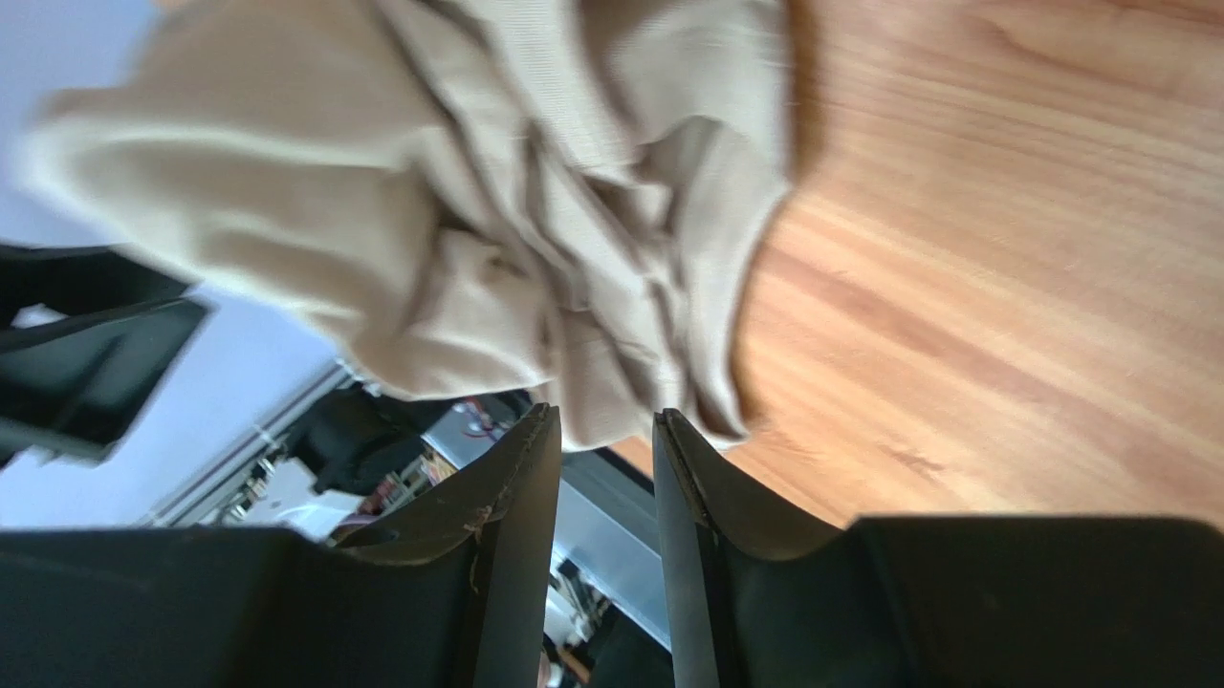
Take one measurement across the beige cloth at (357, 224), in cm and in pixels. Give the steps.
Actual size ≈ 21.1 cm
Edge pixels: (100, 224), (766, 224)
Size in the image = 766 − 100 = 666 px
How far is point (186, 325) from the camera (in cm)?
28.1
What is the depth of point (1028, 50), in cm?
11.7
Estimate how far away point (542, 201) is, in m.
0.232
